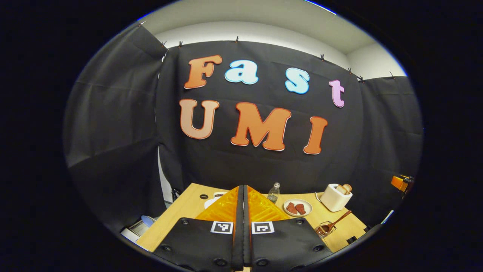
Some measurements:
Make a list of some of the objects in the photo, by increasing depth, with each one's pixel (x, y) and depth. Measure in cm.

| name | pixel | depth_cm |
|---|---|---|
| white plate | [308, 208] | 55.9 |
| clear glass bottle | [273, 193] | 56.7 |
| pink letter | [337, 89] | 69.4 |
| blue letter | [298, 79] | 70.7 |
| blue letter | [245, 71] | 72.7 |
| orange letter | [199, 66] | 73.7 |
| orange letter | [318, 123] | 74.0 |
| orange letter | [250, 120] | 76.4 |
| orange letter | [187, 106] | 80.5 |

